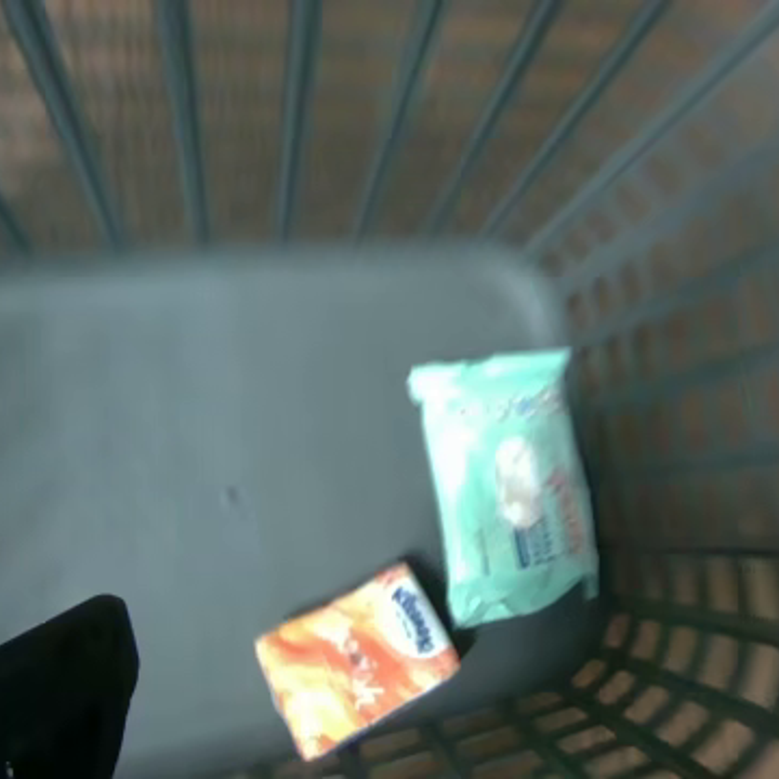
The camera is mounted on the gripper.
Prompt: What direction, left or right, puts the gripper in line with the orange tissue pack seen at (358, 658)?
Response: The orange tissue pack seen at (358, 658)? left.

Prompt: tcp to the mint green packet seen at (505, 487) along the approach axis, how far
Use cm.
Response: 21.4 cm or so.

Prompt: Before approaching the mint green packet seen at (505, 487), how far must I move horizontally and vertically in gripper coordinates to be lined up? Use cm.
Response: It's 2.0 cm to the right and 12.0 cm down in the gripper's frame.

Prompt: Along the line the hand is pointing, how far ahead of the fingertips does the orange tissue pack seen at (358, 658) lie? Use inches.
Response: It's 5.9 in.

